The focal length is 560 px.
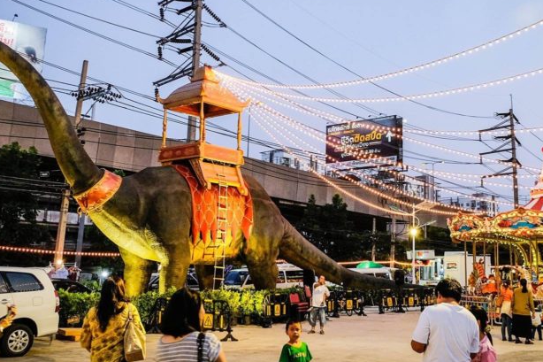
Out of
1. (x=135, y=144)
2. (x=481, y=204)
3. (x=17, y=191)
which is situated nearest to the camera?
(x=17, y=191)

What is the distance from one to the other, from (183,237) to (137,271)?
1.47 metres

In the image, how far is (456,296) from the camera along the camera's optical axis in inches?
186

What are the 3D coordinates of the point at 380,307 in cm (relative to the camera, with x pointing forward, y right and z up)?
(2379, 471, -540)

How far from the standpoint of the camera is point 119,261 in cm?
3588

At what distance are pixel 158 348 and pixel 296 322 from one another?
2303 millimetres

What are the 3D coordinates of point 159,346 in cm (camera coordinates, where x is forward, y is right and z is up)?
(394, -74, -111)

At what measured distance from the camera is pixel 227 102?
13898mm

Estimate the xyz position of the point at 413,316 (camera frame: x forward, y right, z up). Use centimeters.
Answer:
(2236, 577, -547)

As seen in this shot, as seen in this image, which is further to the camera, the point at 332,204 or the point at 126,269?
the point at 332,204

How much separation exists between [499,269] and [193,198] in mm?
14410

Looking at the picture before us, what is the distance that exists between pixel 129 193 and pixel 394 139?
4024cm

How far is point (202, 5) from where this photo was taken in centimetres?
2009

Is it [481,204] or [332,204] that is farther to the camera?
[481,204]

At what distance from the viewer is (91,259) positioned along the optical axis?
4026 cm

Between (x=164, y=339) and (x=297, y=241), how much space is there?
11500mm

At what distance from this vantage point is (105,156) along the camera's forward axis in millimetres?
30069

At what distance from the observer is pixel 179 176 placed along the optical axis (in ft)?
41.8

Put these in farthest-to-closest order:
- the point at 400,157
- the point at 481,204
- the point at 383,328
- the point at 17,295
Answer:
the point at 481,204 > the point at 400,157 > the point at 383,328 > the point at 17,295

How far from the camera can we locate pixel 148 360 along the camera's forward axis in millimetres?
10773

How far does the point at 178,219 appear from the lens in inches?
478

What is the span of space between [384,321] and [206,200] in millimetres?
9673

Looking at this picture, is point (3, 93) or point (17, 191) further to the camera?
point (3, 93)
